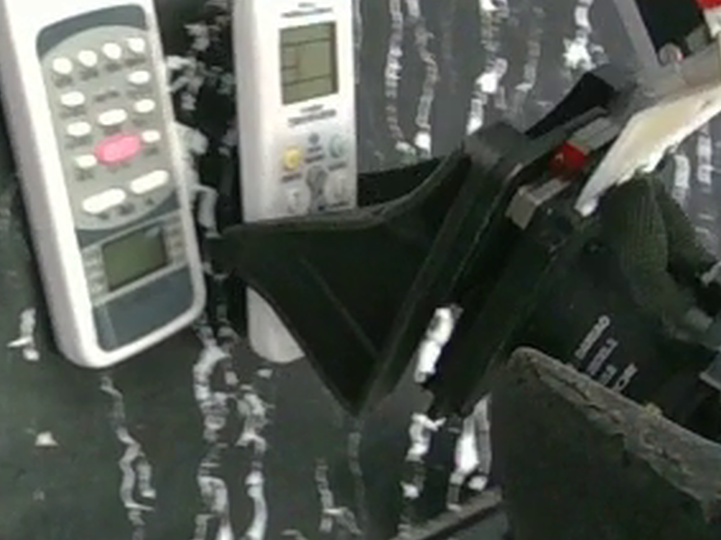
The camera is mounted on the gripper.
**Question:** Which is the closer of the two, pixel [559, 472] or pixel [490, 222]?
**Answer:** pixel [559, 472]

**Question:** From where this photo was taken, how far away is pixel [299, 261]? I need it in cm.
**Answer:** 35.3 cm

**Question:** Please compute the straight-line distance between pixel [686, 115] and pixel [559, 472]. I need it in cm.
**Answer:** 19.1 cm

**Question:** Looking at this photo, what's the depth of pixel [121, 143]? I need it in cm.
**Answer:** 32.7 cm

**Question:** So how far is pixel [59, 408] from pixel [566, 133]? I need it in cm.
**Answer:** 17.4 cm

